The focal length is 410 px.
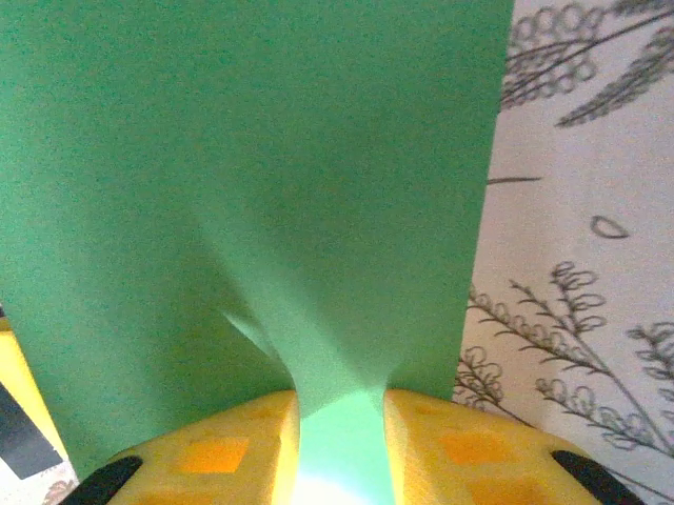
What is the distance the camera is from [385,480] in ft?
0.318

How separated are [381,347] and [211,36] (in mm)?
63

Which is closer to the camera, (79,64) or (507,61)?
(507,61)

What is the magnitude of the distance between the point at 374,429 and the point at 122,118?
0.271ft

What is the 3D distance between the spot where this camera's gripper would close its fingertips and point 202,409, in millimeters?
38

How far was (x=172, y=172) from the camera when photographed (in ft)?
0.263

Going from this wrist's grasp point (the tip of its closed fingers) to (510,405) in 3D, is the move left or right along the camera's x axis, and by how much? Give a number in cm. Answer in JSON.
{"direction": "right", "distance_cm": 2.9}

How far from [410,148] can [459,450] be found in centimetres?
5.1

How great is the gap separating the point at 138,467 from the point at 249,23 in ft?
0.228

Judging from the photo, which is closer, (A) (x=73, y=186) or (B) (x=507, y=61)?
(B) (x=507, y=61)

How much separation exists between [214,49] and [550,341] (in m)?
0.071

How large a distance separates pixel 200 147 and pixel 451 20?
1.88 inches

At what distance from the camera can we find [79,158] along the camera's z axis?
8.4 cm

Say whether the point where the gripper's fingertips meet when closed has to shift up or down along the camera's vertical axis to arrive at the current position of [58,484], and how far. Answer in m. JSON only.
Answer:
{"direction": "down", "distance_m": 0.314}

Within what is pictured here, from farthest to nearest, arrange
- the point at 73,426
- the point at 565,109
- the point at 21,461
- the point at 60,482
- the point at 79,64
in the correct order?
the point at 60,482 → the point at 21,461 → the point at 73,426 → the point at 79,64 → the point at 565,109

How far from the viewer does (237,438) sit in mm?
70

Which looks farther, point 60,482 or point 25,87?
point 60,482

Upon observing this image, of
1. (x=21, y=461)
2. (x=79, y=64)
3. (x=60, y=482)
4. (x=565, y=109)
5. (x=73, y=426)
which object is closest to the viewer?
(x=565, y=109)

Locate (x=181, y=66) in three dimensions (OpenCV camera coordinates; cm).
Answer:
(-2.7, -3.2, 7.0)

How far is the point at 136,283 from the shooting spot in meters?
0.093

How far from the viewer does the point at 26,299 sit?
101mm

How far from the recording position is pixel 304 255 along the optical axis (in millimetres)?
78

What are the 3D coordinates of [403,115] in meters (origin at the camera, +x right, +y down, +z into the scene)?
(0.009, -0.020, 0.060)

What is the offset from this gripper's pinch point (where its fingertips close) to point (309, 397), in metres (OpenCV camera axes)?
(-0.008, -0.003, 0.000)

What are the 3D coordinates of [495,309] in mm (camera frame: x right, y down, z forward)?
(25, 9, 67)

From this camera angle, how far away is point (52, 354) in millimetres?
108

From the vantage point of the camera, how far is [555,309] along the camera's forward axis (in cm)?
6.0
